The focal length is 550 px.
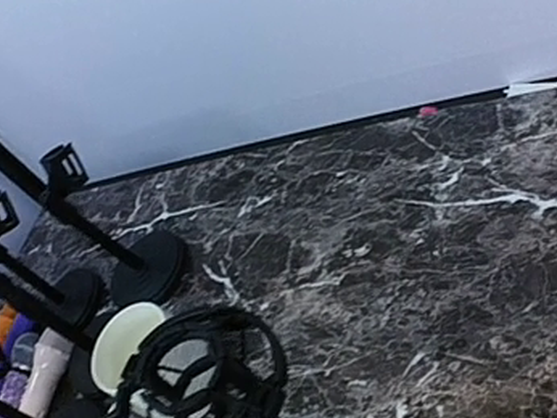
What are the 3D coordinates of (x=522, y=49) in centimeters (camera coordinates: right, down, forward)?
(25.0, -16.3, 51.1)

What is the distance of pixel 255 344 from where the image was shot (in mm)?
506

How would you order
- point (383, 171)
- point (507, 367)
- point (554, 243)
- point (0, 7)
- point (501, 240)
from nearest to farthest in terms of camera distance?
1. point (507, 367)
2. point (554, 243)
3. point (501, 240)
4. point (383, 171)
5. point (0, 7)

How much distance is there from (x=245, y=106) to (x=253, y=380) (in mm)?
473

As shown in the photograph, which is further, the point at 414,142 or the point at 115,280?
the point at 115,280

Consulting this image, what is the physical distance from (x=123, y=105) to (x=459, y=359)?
1.839 ft

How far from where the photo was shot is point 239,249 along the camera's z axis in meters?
0.598

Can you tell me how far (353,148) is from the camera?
60.3cm

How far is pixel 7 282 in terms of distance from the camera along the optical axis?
0.503 metres

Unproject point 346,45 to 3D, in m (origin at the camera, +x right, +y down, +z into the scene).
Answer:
(0.073, -0.175, 0.572)

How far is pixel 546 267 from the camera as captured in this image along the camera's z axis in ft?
1.300

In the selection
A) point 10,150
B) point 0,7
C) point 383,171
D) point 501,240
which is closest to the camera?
point 501,240

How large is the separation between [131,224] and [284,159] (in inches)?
9.59

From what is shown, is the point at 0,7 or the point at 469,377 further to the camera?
the point at 0,7

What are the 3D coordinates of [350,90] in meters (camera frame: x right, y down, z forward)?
(0.082, -0.136, 0.622)

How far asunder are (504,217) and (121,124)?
0.555m

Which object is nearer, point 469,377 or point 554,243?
point 469,377

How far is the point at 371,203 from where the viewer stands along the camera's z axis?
538 mm

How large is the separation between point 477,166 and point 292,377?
25.7 cm

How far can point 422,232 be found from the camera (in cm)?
48.5

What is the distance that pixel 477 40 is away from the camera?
522mm

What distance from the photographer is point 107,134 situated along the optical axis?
31.78 inches

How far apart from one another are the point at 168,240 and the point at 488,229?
37.1cm
